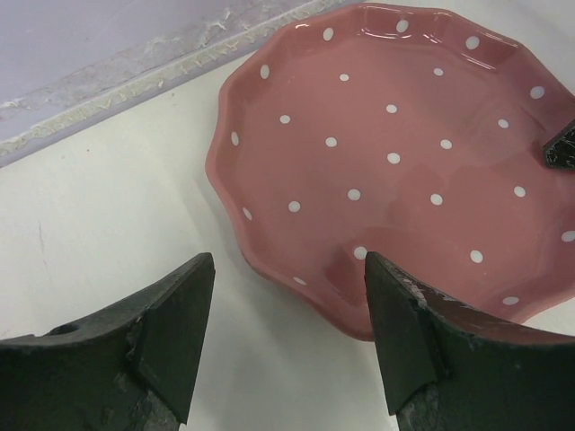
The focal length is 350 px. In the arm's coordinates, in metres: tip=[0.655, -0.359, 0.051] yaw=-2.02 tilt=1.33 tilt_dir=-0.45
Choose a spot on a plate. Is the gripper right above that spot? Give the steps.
Plate: pixel (384, 129)
Going straight down, the gripper lands at: (287, 268)
Offset right in the image ≈ 0.053 m
Offset up in the image ≈ 0.078 m
Image right, in the arm's axes = (cos(yaw), sin(yaw)) = (cos(-2.02), sin(-2.02)) = (-0.434, -0.901)
Image up, in the arm's axes = (-sin(yaw), cos(yaw)) = (0.901, -0.434)
Move = offset right × image right + offset up × image up = 0.053 × (-0.434, -0.901) + 0.078 × (0.901, -0.434) = (0.047, -0.082) m
Target = tip + move = (0.655, -0.359) + (0.047, -0.082) = (0.702, -0.441) m
Distance to move = √(0.047² + (-0.082)²) = 0.095 m
Lined up (within 0.02 m)? 0.095 ≥ 0.02, so no
